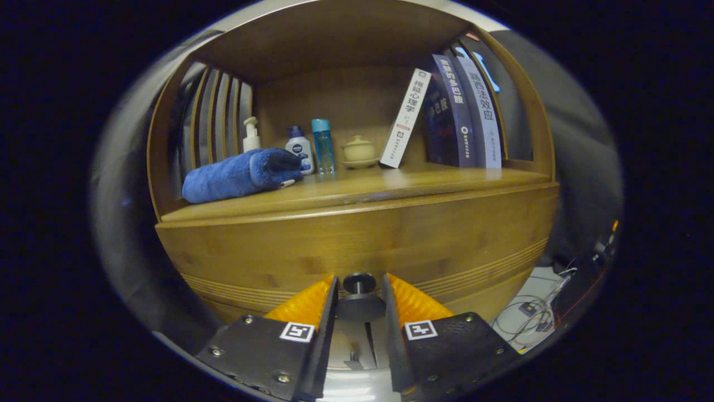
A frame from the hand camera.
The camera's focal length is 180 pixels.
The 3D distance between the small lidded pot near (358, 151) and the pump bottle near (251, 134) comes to 261 mm.
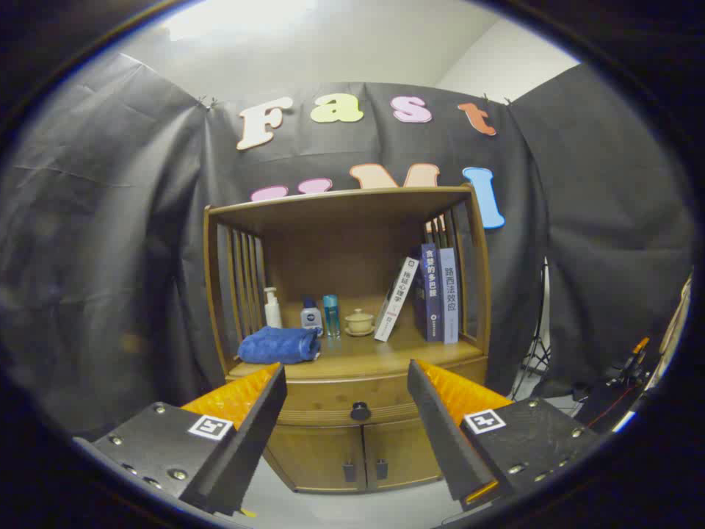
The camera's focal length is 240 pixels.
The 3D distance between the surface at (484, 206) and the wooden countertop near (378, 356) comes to 786 mm.
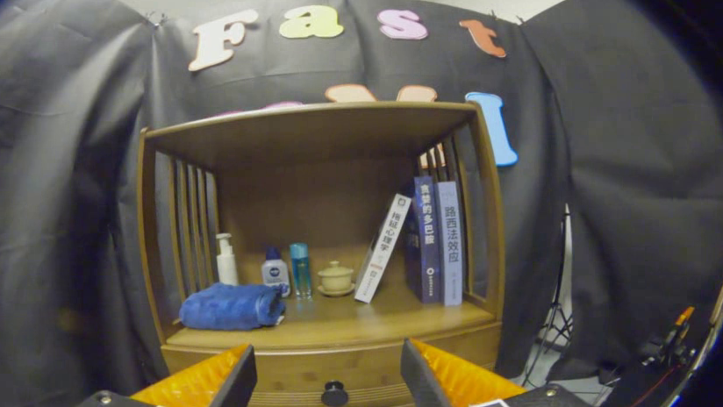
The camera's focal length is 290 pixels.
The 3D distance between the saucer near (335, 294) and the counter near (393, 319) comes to 192 mm.
